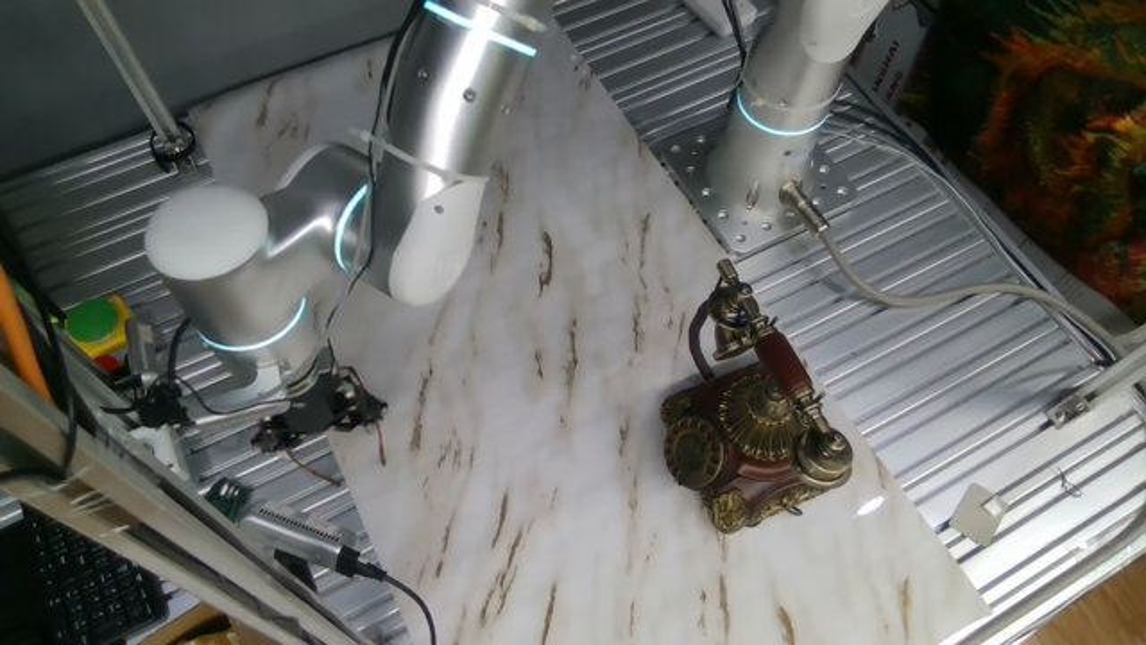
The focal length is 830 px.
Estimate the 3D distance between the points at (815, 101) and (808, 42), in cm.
10.8
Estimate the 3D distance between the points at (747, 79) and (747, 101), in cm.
2.9
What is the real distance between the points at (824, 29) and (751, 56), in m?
0.133
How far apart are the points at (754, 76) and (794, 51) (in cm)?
7.9
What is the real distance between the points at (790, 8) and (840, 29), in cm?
6.2
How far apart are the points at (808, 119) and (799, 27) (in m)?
0.157
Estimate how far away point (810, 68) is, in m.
0.984
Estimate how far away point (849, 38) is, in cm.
95.5
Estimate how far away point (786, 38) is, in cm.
96.4
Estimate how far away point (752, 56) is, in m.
1.035
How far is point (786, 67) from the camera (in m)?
0.992
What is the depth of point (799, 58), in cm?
97.3
